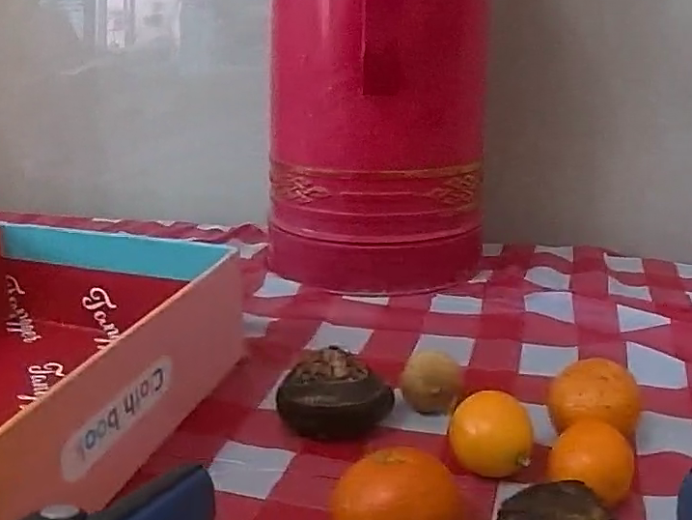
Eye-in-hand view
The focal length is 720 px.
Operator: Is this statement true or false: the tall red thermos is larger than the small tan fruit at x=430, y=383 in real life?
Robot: true
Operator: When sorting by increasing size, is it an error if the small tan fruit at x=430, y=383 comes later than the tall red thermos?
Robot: yes
